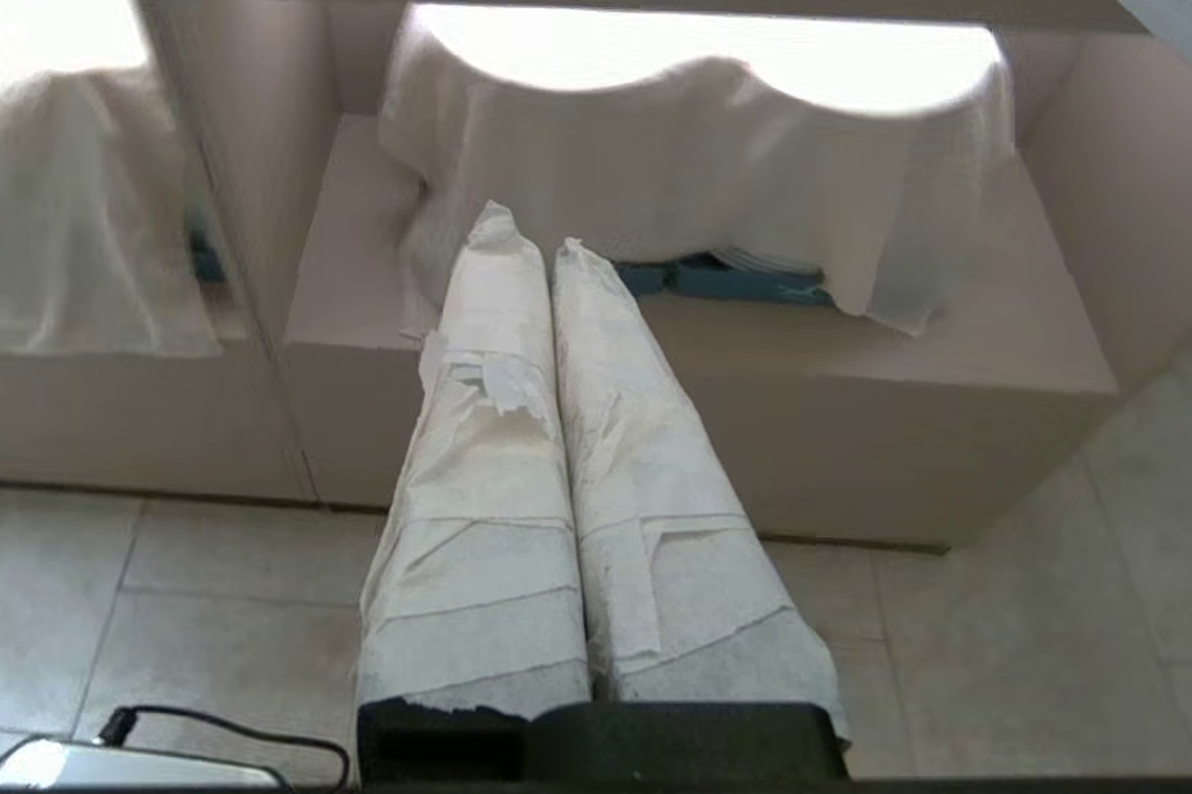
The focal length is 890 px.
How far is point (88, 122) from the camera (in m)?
0.801
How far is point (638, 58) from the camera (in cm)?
74.7
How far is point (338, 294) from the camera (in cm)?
91.5
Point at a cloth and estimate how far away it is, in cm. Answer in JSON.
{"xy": [790, 141], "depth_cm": 74.6}
